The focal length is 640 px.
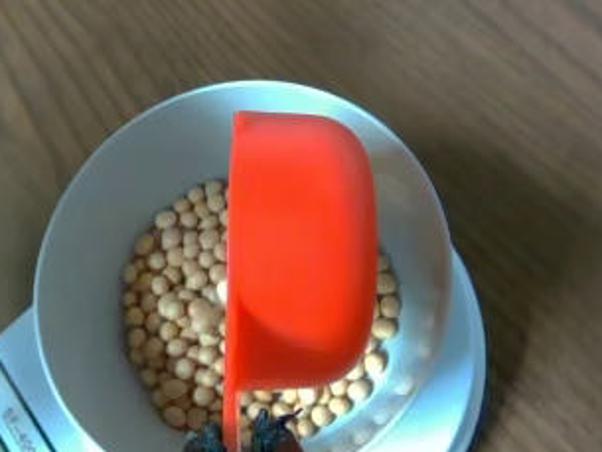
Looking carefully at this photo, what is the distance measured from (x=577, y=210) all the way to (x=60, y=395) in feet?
0.64

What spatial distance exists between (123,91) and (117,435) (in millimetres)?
186

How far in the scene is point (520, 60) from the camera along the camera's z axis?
27.7 centimetres

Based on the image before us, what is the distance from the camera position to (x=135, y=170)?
0.21m

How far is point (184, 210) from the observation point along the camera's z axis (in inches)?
8.79

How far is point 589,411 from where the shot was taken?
0.745 feet

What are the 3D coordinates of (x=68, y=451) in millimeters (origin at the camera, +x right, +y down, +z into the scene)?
(-87, 85, 228)

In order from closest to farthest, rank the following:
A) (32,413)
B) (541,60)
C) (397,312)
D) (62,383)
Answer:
(62,383) < (397,312) < (32,413) < (541,60)

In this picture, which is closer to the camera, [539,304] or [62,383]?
[62,383]

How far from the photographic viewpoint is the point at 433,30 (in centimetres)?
28.9

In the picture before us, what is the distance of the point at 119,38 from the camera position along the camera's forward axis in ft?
1.05

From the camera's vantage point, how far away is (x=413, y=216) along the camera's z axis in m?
0.18

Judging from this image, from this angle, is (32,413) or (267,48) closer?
(32,413)

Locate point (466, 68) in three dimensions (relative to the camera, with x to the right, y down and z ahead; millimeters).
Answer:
(68, -65, 280)

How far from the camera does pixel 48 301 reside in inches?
7.23

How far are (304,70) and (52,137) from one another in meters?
0.13

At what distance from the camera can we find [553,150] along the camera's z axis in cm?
26.1

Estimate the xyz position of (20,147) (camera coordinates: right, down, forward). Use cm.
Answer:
(-14.0, -4.0, 30.7)

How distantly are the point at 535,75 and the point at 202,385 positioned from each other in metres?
0.18

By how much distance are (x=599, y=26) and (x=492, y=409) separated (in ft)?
0.52

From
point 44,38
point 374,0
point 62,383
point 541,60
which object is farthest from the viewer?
point 44,38

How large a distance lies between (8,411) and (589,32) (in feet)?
0.91

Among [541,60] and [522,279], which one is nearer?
[522,279]
